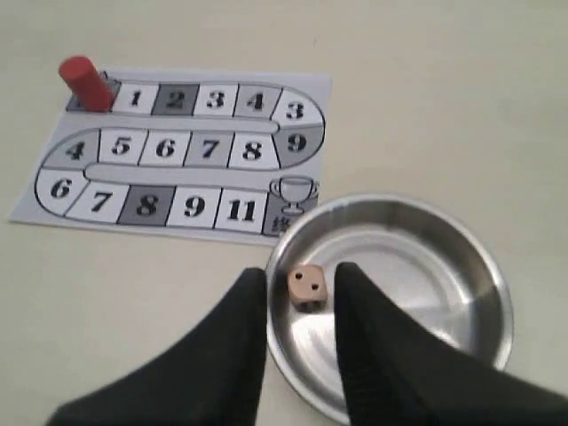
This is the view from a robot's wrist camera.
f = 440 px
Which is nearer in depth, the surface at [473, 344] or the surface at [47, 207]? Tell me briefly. Closer: the surface at [473, 344]
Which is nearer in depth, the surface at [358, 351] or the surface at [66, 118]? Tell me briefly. Closer: the surface at [358, 351]
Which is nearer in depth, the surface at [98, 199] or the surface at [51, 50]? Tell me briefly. Closer: the surface at [98, 199]
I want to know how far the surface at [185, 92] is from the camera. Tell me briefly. Depth: 49.4 centimetres.
